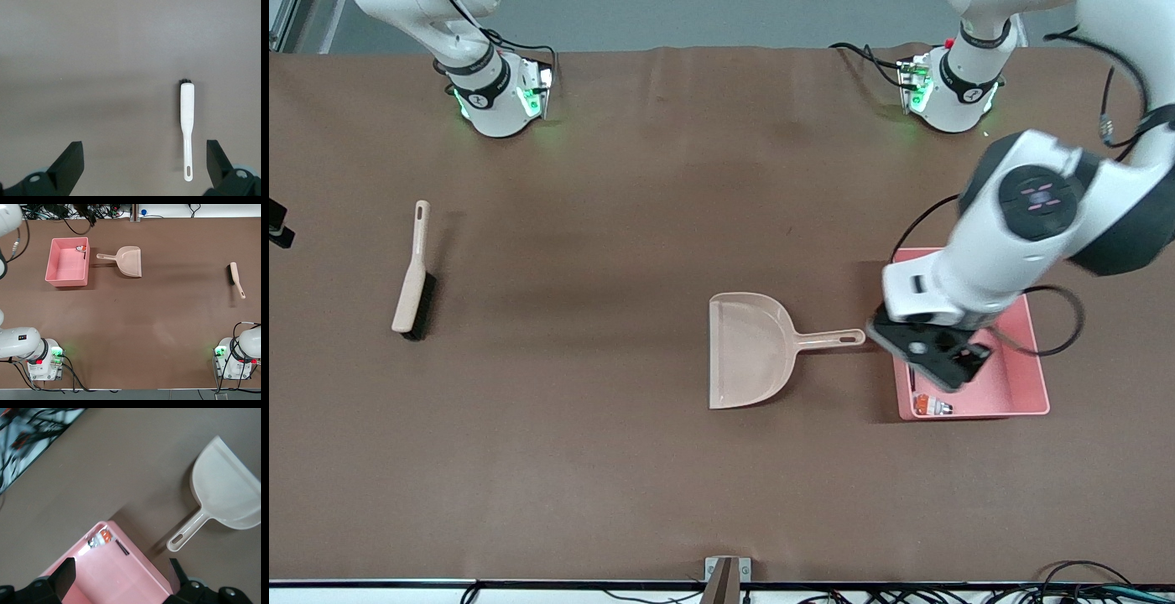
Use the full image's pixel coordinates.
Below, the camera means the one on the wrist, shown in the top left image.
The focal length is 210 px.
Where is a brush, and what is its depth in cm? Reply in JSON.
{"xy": [186, 121], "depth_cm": 60.6}
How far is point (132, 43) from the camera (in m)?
0.62
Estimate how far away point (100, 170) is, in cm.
66.3
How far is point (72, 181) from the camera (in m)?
0.13
